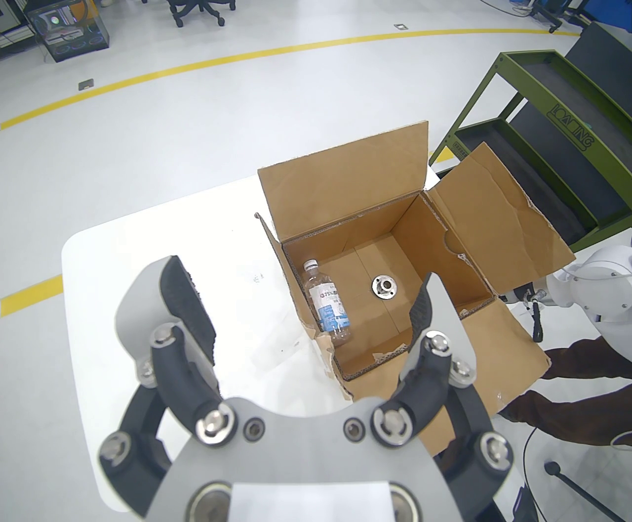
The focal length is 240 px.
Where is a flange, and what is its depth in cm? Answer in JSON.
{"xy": [383, 287], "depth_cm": 53.5}
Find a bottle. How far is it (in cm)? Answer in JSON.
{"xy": [328, 307], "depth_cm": 45.0}
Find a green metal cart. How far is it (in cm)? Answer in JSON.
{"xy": [538, 91], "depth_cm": 64.8}
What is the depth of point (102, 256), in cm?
52.1
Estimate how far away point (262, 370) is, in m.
0.468
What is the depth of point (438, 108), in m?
1.782
